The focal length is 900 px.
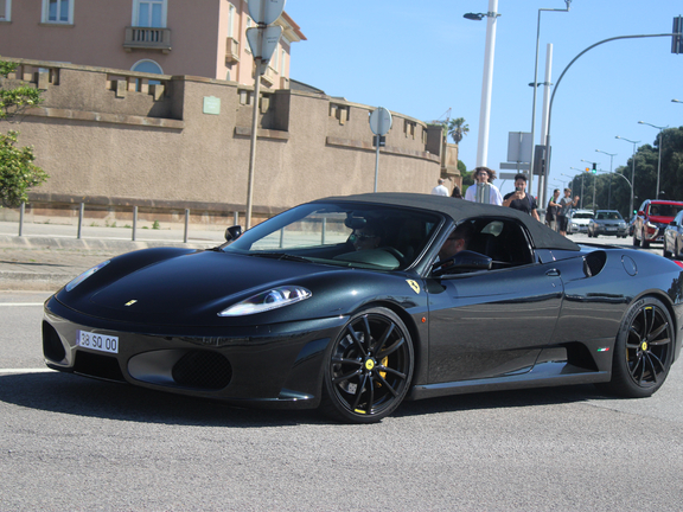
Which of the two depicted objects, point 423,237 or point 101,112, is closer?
point 423,237

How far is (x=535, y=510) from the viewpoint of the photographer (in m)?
3.57

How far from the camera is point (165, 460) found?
12.6 feet

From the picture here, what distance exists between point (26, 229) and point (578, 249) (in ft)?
54.3

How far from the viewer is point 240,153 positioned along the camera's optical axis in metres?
27.8

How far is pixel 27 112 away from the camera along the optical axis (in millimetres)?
25387

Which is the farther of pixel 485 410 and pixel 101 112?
pixel 101 112

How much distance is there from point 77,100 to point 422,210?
22.2 m

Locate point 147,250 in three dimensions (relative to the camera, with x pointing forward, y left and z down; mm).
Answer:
(5641, 1217, -34)

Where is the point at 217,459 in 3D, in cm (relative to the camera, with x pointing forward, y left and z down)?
(391, 54, 89)

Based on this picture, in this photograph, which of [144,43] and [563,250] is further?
[144,43]

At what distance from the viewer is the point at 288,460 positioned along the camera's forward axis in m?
3.98

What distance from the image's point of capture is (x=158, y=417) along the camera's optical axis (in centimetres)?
456

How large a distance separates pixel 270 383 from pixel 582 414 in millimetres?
2266

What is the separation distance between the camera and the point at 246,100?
27.7 m

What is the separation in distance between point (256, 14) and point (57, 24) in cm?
2823

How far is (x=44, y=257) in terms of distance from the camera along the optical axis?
544 inches

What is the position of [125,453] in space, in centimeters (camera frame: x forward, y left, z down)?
(390, 94, 86)

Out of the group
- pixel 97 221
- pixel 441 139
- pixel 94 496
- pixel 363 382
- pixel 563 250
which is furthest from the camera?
pixel 441 139

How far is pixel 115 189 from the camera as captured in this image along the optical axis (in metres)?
26.2

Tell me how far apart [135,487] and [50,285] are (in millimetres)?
8319

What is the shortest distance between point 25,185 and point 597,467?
10027 millimetres

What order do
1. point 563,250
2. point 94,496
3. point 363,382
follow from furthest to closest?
point 563,250 → point 363,382 → point 94,496
